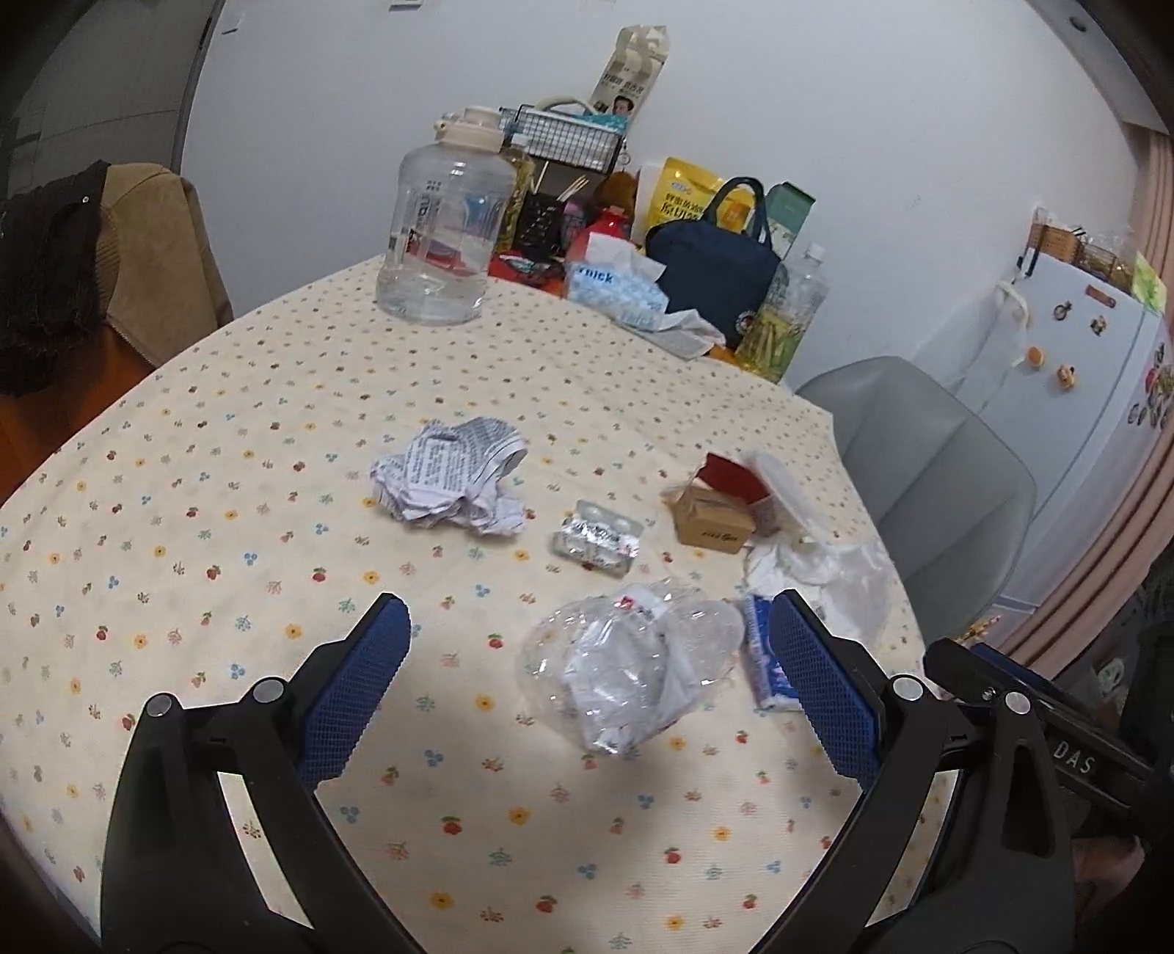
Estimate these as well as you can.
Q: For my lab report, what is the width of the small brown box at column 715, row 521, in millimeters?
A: Width-wise, the small brown box at column 715, row 521 comes in at 37 millimetres.
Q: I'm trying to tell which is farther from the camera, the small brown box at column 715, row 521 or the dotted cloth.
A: Of the small brown box at column 715, row 521 and the dotted cloth, the one with the larger depth is the small brown box.
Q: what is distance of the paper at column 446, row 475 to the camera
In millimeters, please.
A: From where the picture was taken, the paper at column 446, row 475 is about 214 millimetres away.
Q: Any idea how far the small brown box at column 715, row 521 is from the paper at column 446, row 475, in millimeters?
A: Straight-line distance, the small brown box at column 715, row 521 to the paper at column 446, row 475: 164 millimetres.
